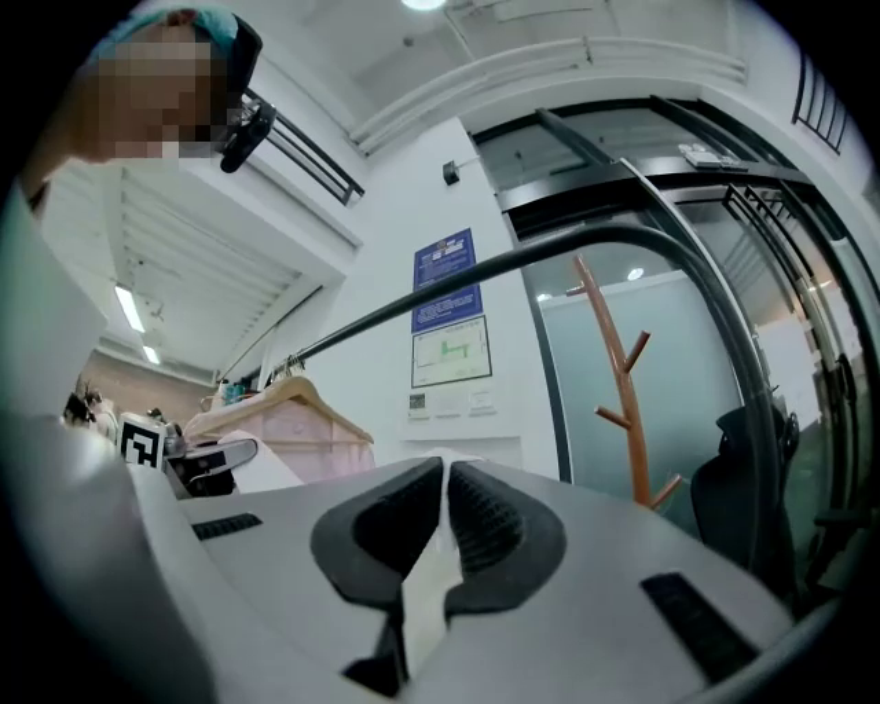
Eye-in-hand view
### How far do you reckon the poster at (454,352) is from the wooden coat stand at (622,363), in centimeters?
Roughly 47.8 centimeters

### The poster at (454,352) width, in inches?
Roughly 7.8 inches

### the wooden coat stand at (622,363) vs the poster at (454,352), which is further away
The poster

